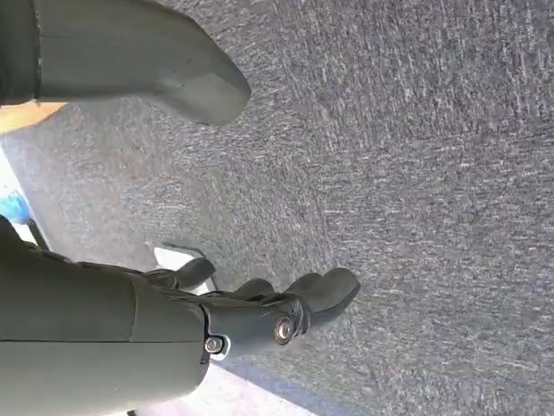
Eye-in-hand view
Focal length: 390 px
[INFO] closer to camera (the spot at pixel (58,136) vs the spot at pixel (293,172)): spot at pixel (293,172)
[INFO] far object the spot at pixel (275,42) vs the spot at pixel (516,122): spot at pixel (275,42)
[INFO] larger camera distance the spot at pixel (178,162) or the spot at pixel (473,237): spot at pixel (178,162)
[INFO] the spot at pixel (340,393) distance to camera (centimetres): 109.3
